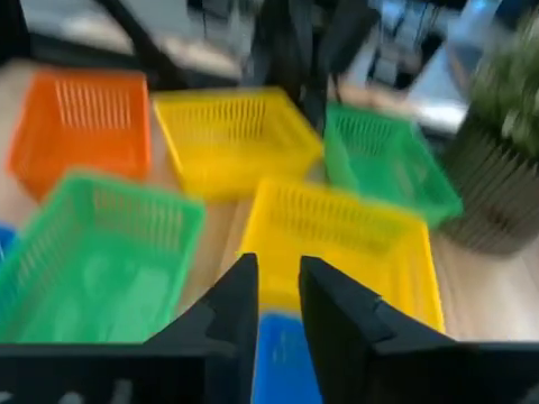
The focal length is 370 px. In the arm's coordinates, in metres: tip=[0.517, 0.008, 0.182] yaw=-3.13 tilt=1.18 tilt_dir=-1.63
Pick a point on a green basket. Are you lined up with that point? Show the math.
Green basket: at (381, 166)
Spot straight below the gripper: below the picture
Offset right in the picture ≈ 0.188 m
Offset up in the picture ≈ 0.305 m
Picture right, in the arm's axes = (cos(yaw), sin(yaw)) = (cos(-3.13), sin(-3.13)) = (-1.000, -0.012)
Picture up, in the arm's axes = (-sin(yaw), cos(yaw)) = (0.012, -1.000)
Move = offset right × picture right + offset up × picture up = 0.188 × (-1.000, -0.012) + 0.305 × (0.012, -1.000) = (-0.184, -0.307) m
Target = tip + move = (0.517, 0.008) + (-0.184, -0.307) = (0.333, -0.299) m
Distance to move = √((-0.184)² + (-0.307)²) = 0.358 m
Lined up (within 0.02 m)? 0.358 ≥ 0.02, so no
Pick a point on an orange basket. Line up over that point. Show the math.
Orange basket: at (84, 125)
Spot straight below the gripper: below the picture
Offset right in the picture ≈ -0.172 m
Offset up in the picture ≈ 0.294 m
Picture right, in the arm's axes = (cos(yaw), sin(yaw)) = (cos(-3.13), sin(-3.13)) = (-1.000, -0.012)
Picture up, in the arm's axes = (-sin(yaw), cos(yaw)) = (0.012, -1.000)
Move = offset right × picture right + offset up × picture up = -0.172 × (-1.000, -0.012) + 0.294 × (0.012, -1.000) = (0.176, -0.292) m
Target = tip + move = (0.517, 0.008) + (0.176, -0.292) = (0.693, -0.284) m
Distance to move = √(0.176² + (-0.292)²) = 0.341 m
Already lined up (within 0.02 m)? 0.341 ≥ 0.02, so no
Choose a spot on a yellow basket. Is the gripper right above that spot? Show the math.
Yellow basket: at (241, 138)
Spot straight below the gripper: below the picture
Offset right in the picture ≈ 0.008 m
Offset up in the picture ≈ 0.314 m
Picture right, in the arm's axes = (cos(yaw), sin(yaw)) = (cos(-3.13), sin(-3.13)) = (-1.000, -0.012)
Picture up, in the arm's axes = (-sin(yaw), cos(yaw)) = (0.012, -1.000)
Move = offset right × picture right + offset up × picture up = 0.008 × (-1.000, -0.012) + 0.314 × (0.012, -1.000) = (-0.004, -0.314) m
Target = tip + move = (0.517, 0.008) + (-0.004, -0.314) = (0.513, -0.306) m
Distance to move = √((-0.004)² + (-0.314)²) = 0.314 m
Lined up (within 0.02 m)? 0.314 ≥ 0.02, so no
